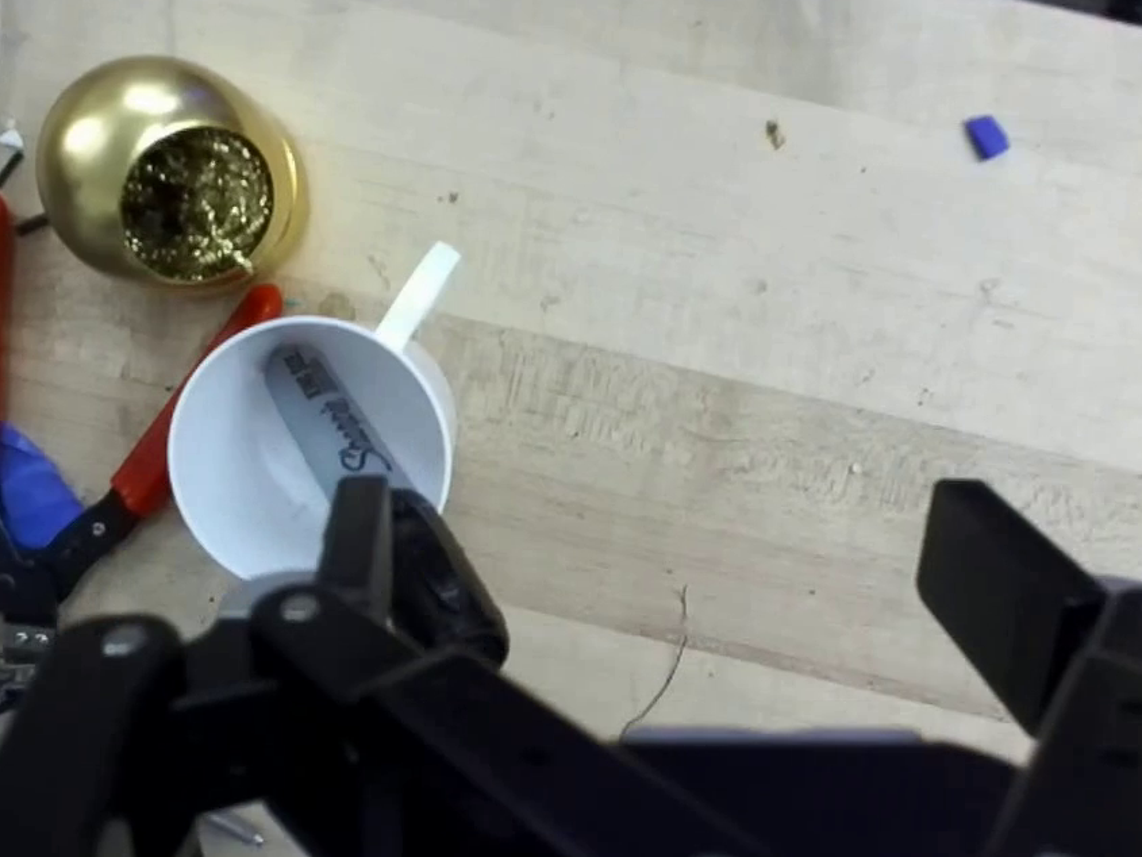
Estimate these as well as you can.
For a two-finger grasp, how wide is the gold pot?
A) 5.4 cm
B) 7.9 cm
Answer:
B) 7.9 cm
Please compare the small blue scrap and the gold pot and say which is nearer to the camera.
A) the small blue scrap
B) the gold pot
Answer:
B) the gold pot
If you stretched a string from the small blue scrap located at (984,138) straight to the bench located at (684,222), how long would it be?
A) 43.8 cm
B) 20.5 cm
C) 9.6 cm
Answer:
C) 9.6 cm
